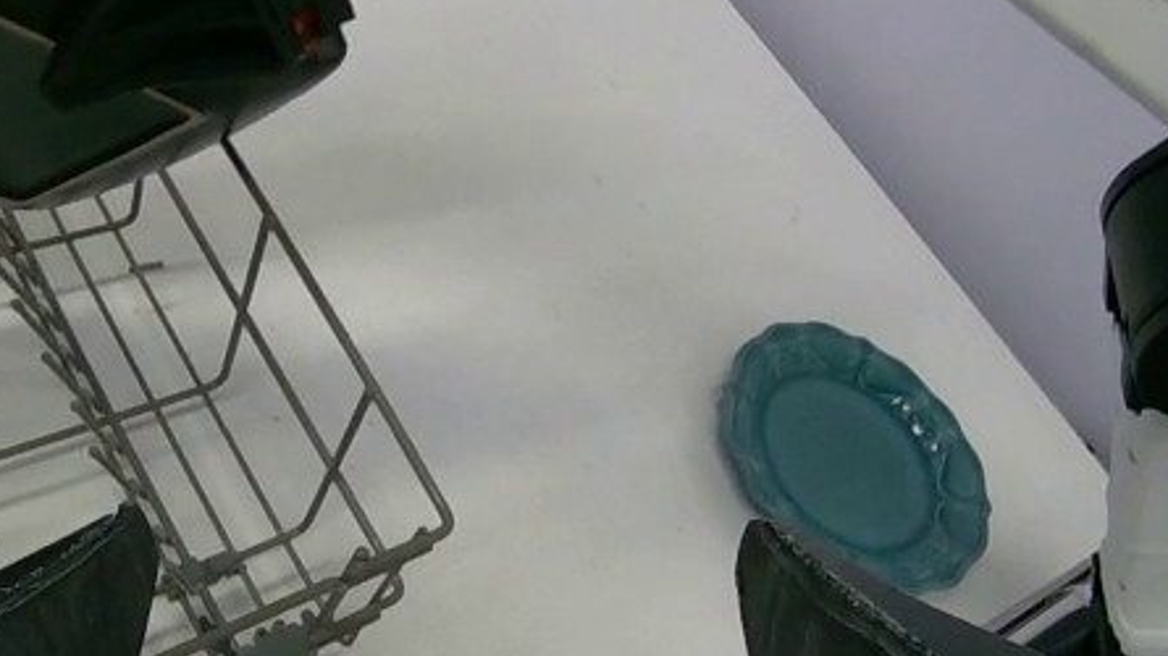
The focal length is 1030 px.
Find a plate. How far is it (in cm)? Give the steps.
Location: (846, 450)
Edges: (731, 383), (988, 520)
Apparent span = √((988 - 731)² + (520 - 383)²) = 291 px
True span ≈ 19.9 cm
Depth = focal length × true span / apparent span = 1030 × 19.9 / 291 = 70.4 cm
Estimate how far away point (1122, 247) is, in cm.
38.8
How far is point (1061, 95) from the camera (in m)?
0.798
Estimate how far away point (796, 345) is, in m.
0.715
